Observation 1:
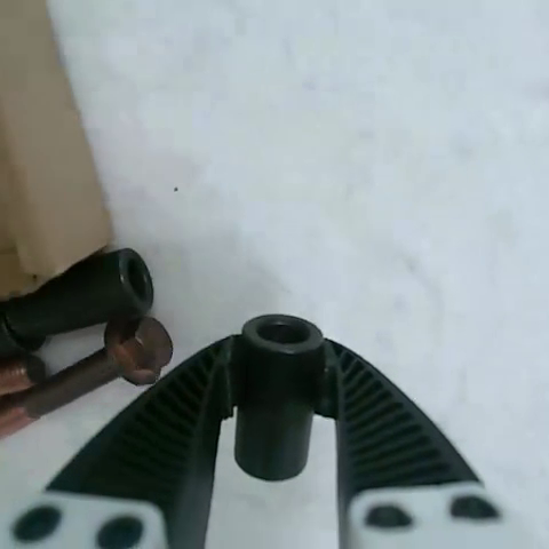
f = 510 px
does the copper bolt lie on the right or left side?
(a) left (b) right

(a)

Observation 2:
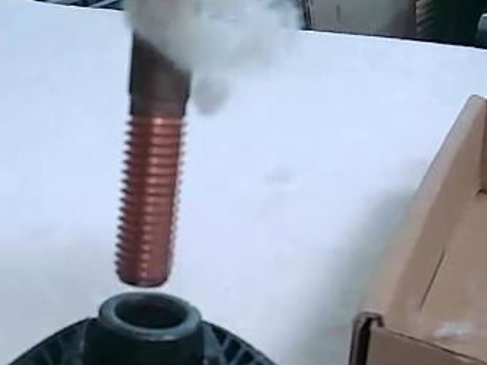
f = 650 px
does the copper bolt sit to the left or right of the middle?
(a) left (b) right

(a)

